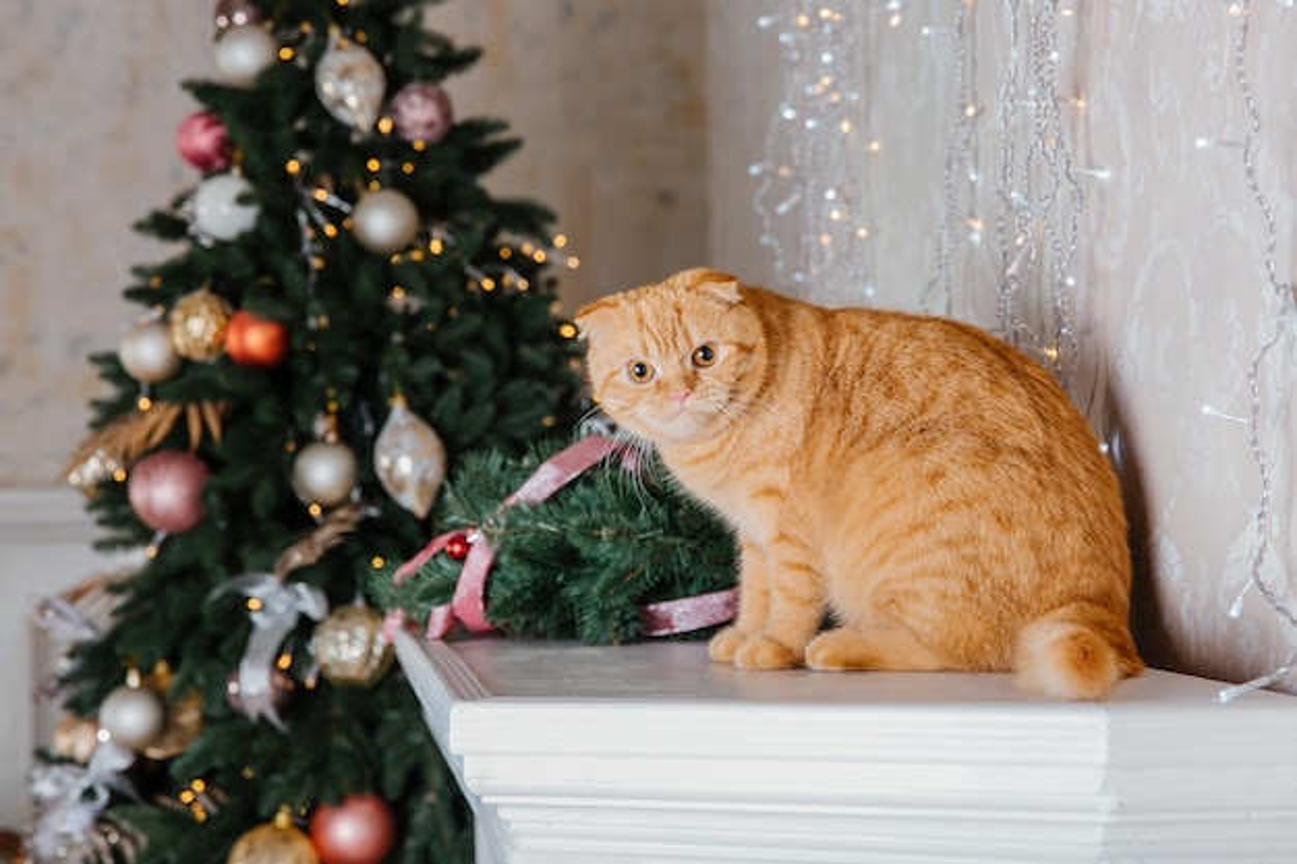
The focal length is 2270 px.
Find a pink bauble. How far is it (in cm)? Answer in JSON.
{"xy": [168, 490], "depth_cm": 215.3}
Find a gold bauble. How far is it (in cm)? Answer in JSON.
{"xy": [353, 647], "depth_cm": 213.0}
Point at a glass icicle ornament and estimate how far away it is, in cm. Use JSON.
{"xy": [409, 458], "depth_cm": 213.5}
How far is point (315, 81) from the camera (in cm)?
222.9
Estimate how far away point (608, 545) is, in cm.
162.4
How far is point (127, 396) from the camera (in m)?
2.244
